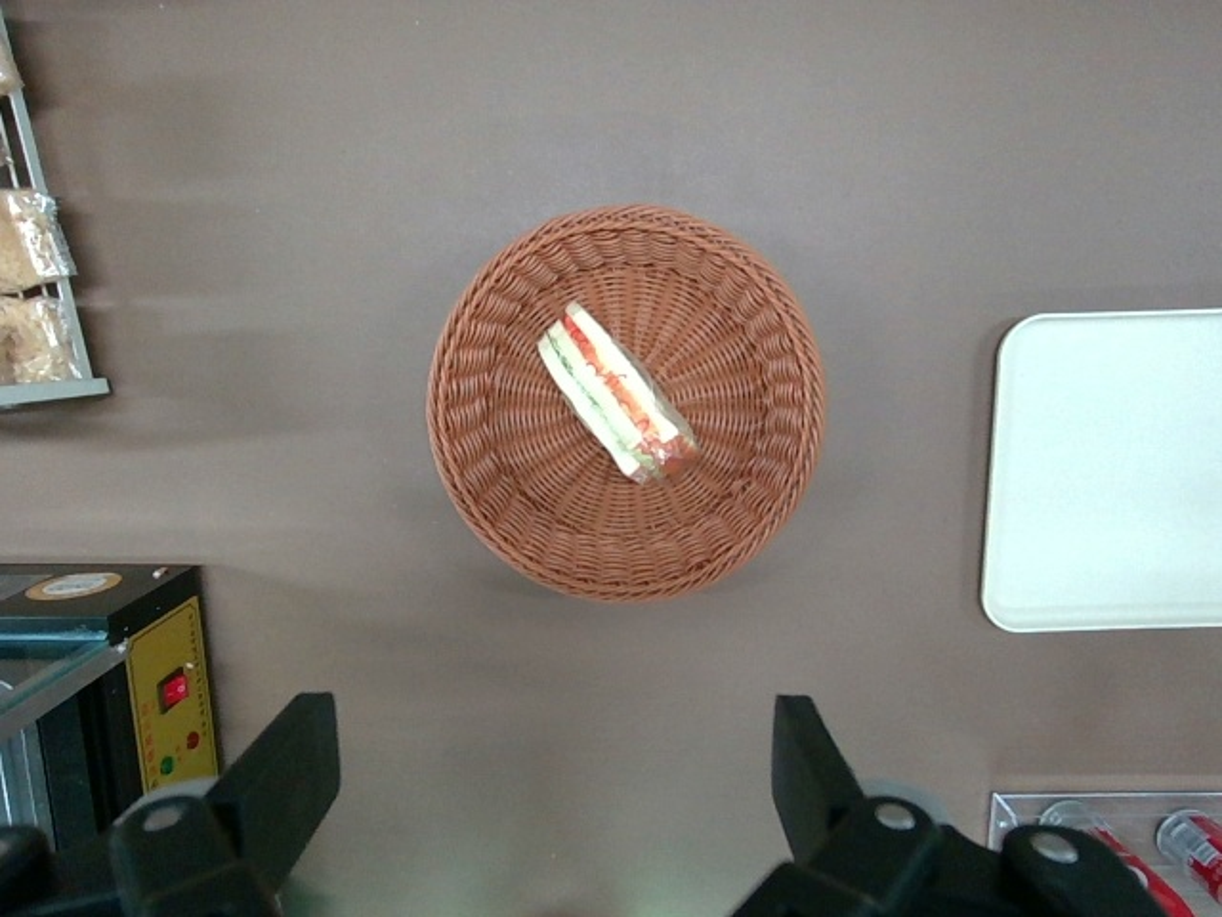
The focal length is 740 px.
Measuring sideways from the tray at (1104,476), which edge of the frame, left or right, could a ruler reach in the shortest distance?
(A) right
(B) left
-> (A)
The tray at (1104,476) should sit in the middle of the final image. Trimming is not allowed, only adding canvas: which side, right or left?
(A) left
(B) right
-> (B)
